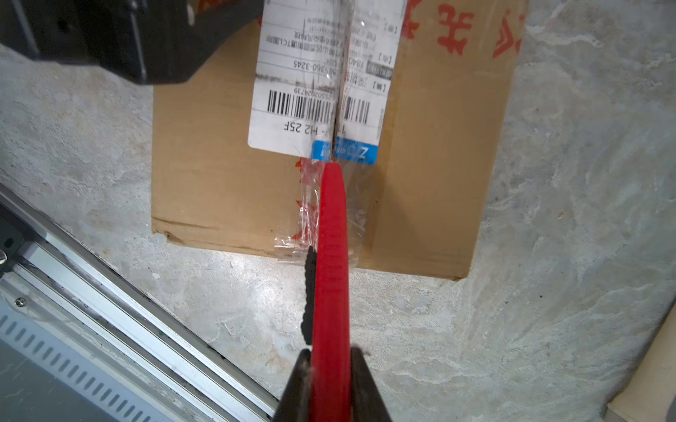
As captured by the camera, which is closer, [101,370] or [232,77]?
[232,77]

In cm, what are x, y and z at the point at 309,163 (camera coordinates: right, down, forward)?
(-1.0, -3.6, 14.2)

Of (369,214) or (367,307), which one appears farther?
(367,307)

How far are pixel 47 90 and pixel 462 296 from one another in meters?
0.500

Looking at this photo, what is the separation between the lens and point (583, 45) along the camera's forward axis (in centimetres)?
26.5

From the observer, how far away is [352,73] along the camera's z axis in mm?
135

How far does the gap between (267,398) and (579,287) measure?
1.401ft

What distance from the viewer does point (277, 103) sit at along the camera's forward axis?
0.442 feet

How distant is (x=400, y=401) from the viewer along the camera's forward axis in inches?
12.49

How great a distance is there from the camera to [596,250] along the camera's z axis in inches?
11.93

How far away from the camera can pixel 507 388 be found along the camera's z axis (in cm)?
32.6

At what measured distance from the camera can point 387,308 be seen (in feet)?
0.971

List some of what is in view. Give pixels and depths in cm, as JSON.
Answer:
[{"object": "label", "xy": [292, 73], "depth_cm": 13.3}]

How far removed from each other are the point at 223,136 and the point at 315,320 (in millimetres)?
112

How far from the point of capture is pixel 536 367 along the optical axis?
0.323 meters

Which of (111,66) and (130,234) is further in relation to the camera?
(130,234)

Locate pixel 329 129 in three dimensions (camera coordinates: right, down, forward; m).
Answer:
(0.002, -0.054, 0.139)

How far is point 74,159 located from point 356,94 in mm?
301
